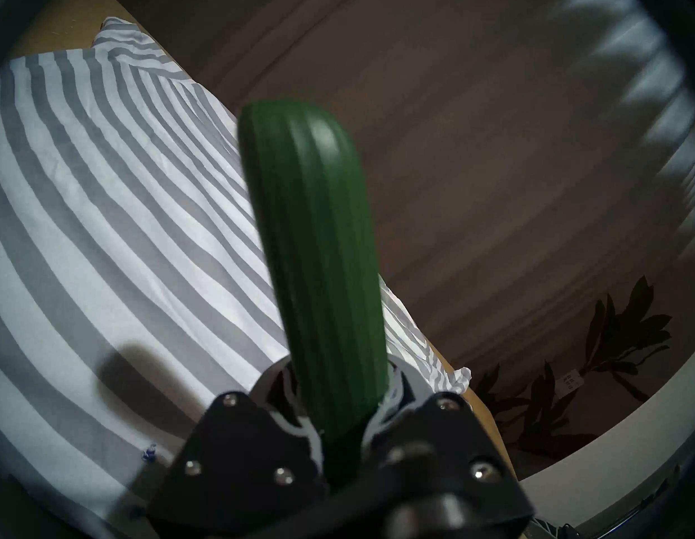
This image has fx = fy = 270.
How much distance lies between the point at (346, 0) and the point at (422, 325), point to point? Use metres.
About 1.273 metres apart.
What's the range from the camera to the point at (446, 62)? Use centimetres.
The point at (446, 62) sits about 81.4 centimetres away.
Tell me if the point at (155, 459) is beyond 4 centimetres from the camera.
Yep
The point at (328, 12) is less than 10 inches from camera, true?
Nope
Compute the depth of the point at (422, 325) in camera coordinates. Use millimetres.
Roughly 1231 millimetres from the viewpoint.
